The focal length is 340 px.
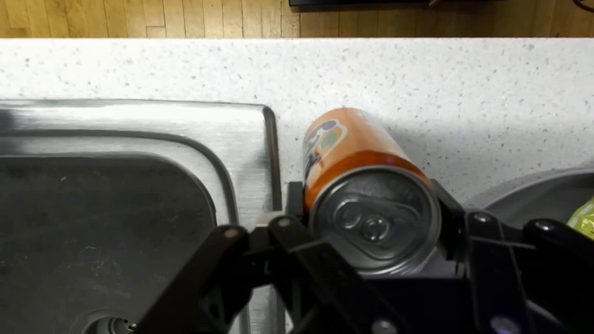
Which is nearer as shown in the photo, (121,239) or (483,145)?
(483,145)

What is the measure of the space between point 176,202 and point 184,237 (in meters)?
0.044

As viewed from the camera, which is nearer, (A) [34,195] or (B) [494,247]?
(B) [494,247]

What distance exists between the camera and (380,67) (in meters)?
0.224

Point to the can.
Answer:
(376, 217)

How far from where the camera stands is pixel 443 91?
0.227 metres

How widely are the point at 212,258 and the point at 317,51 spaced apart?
161 millimetres

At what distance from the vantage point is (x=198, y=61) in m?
0.224

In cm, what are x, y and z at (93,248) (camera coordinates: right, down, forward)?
(-24.4, 10.1, 40.1)

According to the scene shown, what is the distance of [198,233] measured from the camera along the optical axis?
39.2 centimetres

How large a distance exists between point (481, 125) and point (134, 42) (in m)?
0.239

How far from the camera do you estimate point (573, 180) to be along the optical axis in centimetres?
23.4

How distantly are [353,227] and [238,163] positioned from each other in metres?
0.118

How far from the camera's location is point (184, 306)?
8.3cm

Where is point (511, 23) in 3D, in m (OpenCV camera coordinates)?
(0.649, -0.429, 1.043)

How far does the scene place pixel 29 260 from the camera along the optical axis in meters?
0.406

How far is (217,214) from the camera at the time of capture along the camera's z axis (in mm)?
250

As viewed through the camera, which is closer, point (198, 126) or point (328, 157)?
point (328, 157)
